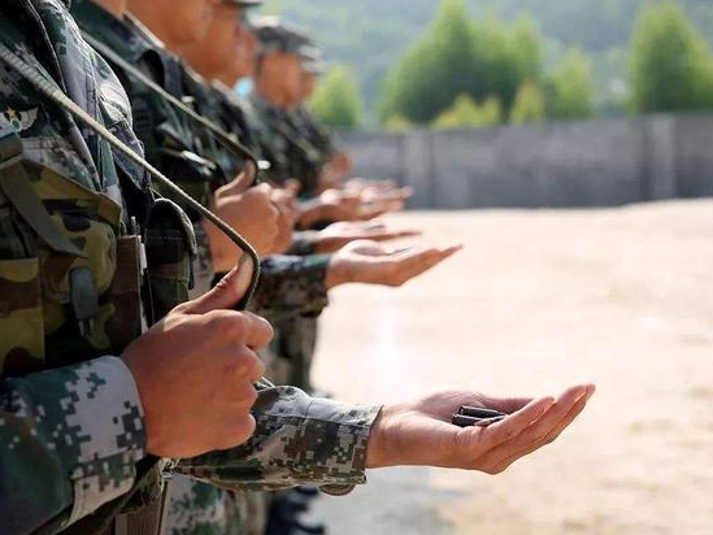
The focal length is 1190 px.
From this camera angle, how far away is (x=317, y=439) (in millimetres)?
1537

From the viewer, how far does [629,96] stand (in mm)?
35451

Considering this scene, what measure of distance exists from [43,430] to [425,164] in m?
24.8

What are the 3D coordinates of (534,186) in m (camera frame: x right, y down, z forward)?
(3.82, -1.74, 25.57)

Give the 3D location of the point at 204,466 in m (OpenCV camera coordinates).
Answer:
(-0.20, 0.26, 1.58)

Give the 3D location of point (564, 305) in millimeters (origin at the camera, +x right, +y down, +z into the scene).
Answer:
(1544, 285, 8856)

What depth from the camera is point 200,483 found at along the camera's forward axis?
2380mm

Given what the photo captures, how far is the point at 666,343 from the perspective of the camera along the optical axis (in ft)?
23.2

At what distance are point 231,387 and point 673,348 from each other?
19.9ft

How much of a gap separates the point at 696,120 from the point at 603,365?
19.1 metres

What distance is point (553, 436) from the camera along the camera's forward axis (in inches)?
55.5

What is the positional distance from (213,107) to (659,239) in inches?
415

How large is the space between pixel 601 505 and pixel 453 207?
21.8 metres

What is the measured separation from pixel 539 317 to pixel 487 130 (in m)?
17.7

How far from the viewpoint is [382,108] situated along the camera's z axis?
1738 inches

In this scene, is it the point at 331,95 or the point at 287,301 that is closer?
the point at 287,301

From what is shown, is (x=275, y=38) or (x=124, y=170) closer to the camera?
(x=124, y=170)

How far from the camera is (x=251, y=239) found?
2295 mm

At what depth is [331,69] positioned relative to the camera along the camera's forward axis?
3926cm

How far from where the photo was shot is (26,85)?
1.26m

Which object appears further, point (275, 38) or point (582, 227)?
point (582, 227)

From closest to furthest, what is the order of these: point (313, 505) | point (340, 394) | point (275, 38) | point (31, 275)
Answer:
point (31, 275), point (313, 505), point (340, 394), point (275, 38)

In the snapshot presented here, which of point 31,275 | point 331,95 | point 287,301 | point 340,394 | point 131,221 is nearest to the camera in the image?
point 31,275
